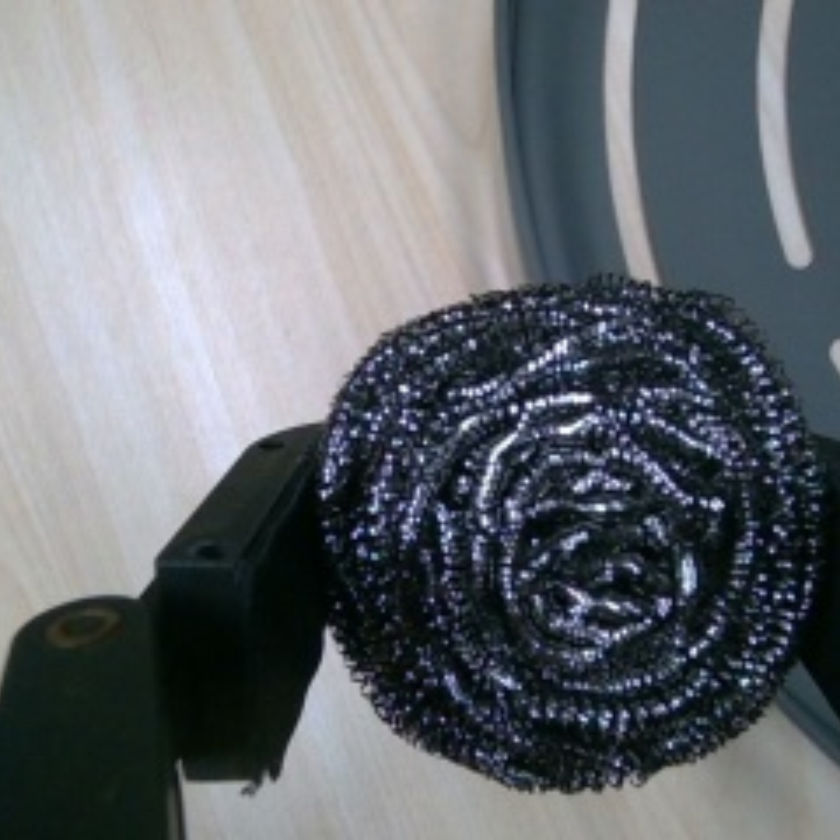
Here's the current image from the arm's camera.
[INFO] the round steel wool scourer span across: 4.6cm
